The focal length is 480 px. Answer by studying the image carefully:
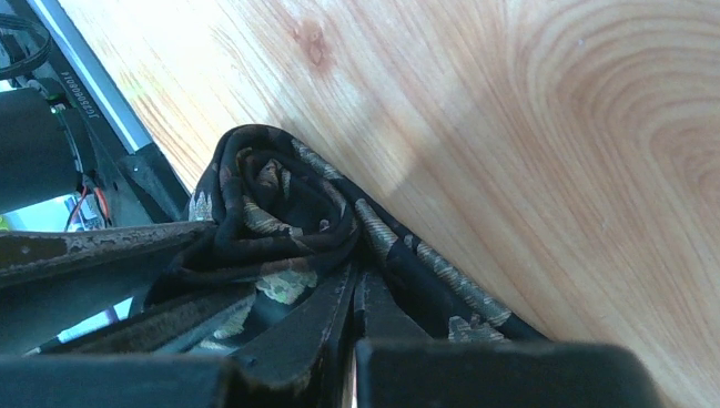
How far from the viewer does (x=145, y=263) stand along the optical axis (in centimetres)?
10.8

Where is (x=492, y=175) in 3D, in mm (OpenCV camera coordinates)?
(32, -7, 114)

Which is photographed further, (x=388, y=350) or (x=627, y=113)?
(x=627, y=113)

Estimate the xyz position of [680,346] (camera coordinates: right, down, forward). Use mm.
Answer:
(68, 30, 97)

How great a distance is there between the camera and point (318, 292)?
0.118m

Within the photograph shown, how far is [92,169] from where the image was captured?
0.904 ft

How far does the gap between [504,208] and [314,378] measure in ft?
0.224

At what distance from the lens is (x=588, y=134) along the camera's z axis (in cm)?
9.5

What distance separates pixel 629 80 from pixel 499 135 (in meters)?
0.029

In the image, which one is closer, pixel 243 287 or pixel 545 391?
pixel 545 391

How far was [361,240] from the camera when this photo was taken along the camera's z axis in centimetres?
14.2

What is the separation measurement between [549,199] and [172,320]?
0.087 metres

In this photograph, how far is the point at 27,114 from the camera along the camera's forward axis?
0.838 ft

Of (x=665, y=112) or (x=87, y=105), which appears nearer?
(x=665, y=112)

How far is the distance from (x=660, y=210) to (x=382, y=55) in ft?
0.244

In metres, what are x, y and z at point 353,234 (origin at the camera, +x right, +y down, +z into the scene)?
(-0.002, 0.009, 0.138)

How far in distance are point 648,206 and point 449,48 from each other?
0.055 meters

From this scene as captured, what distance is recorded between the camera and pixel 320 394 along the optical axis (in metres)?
0.067

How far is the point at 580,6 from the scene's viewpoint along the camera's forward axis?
8.9 cm

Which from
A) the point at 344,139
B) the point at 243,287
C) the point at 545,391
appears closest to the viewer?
the point at 545,391

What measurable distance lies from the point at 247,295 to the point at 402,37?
0.247 feet

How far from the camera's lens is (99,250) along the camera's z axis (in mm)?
98

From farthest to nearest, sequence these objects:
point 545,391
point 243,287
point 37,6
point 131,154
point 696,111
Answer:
point 37,6
point 131,154
point 243,287
point 696,111
point 545,391
